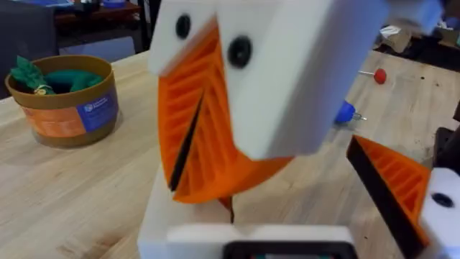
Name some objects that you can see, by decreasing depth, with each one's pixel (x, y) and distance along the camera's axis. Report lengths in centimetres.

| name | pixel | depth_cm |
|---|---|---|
| red-handled screwdriver | [379, 76] | 65.7 |
| blue screwdriver | [347, 112] | 48.1 |
| brown plastic tub | [83, 117] | 37.4 |

